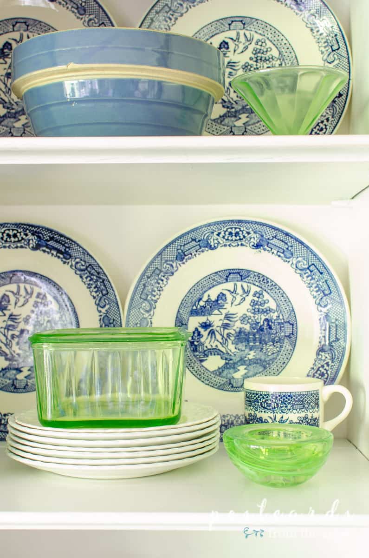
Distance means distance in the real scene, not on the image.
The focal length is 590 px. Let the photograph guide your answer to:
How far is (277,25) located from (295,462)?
0.70m

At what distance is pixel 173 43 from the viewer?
0.75m

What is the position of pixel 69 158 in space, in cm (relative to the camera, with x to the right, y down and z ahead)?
(-14, -15, 73)

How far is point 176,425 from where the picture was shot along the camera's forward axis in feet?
2.50

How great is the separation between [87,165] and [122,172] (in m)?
0.05

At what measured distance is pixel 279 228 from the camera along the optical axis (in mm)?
983

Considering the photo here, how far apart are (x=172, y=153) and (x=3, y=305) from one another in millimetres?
432

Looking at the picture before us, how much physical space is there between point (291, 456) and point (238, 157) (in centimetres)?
37

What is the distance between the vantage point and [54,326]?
975mm

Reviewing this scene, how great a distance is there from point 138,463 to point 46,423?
135 millimetres

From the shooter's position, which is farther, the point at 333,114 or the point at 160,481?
the point at 333,114

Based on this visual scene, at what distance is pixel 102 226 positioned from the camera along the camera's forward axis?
1013mm

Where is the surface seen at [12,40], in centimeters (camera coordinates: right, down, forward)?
(-29, -40, 99)

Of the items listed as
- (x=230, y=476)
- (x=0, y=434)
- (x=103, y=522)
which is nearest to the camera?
(x=103, y=522)

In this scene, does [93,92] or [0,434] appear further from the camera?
[0,434]

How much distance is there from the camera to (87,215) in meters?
1.01

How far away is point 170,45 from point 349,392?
552 mm

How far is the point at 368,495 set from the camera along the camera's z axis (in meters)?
0.73

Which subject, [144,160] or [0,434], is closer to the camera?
[144,160]

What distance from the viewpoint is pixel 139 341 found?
775mm

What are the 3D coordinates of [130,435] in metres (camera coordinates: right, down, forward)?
(-0.07, 0.20, 0.74)

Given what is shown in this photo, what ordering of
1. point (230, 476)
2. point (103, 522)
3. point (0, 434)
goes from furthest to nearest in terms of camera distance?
point (0, 434)
point (230, 476)
point (103, 522)

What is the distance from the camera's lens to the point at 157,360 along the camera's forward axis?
2.57 feet
